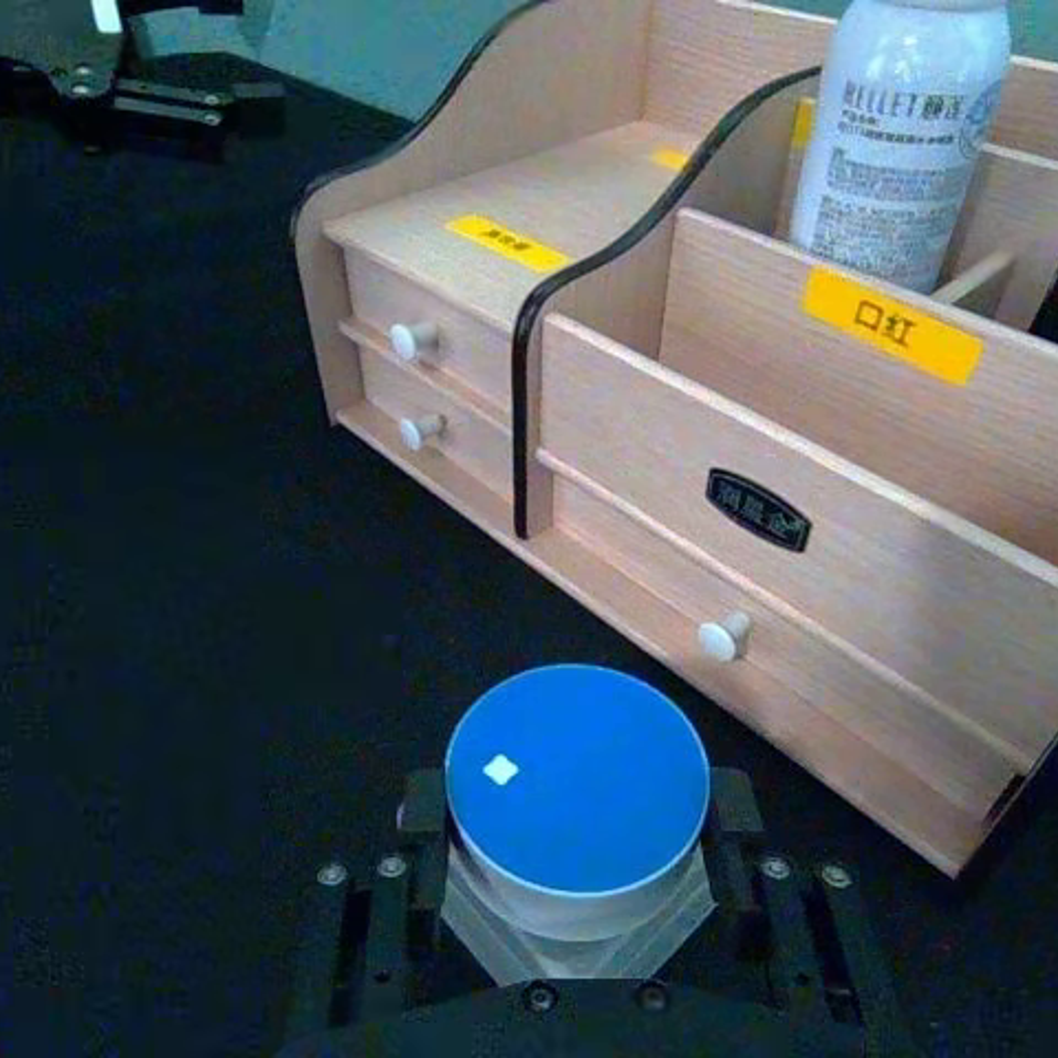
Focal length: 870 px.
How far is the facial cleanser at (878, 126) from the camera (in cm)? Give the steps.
Actual span ≈ 4.2 cm
Endpoints: (816, 112), (979, 150)
Span in pixels = sqrt((979 - 816)^2 + (150 - 112)^2) = 167 px
Depth = focal length * actual span / span in pixels = 870 * 4.2 / 167 = 21.9 cm
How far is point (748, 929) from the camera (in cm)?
13.4
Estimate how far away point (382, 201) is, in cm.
31.7
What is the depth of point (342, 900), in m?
0.131
